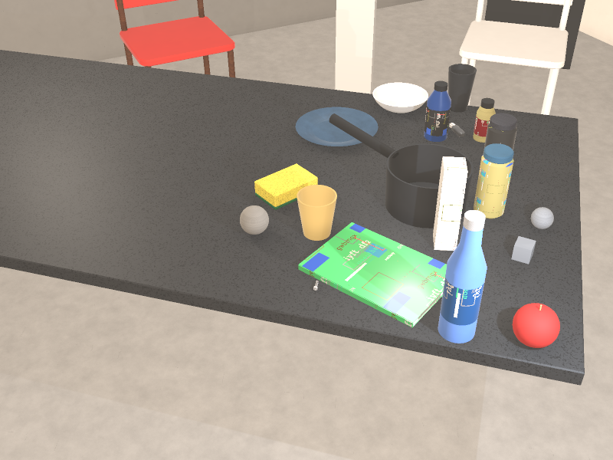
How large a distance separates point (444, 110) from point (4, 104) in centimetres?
113.3

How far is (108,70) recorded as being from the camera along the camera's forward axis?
78.62 inches

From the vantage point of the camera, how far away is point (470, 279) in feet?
3.43

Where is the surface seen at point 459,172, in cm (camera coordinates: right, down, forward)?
(26.6, -9.9, 121.5)

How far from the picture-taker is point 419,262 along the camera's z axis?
127.3 cm

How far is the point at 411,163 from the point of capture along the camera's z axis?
147.3cm

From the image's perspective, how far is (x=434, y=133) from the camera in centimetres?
163.8

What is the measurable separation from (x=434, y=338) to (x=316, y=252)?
285 millimetres

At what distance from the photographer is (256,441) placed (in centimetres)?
197.0

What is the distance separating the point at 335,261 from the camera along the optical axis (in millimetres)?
1278

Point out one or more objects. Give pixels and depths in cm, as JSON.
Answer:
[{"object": "cube", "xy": [523, 250], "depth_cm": 127.3}, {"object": "bottle", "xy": [483, 119], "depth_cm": 161.1}]

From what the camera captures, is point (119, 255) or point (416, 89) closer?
point (119, 255)

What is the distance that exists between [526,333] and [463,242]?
0.613ft

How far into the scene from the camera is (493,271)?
1.27 meters

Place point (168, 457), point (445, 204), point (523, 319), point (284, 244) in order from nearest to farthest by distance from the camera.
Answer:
point (523, 319), point (445, 204), point (284, 244), point (168, 457)

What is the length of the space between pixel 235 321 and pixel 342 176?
3.220 feet

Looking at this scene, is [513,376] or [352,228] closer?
[352,228]

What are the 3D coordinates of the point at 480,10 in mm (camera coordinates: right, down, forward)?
(817, -1028, 3271)
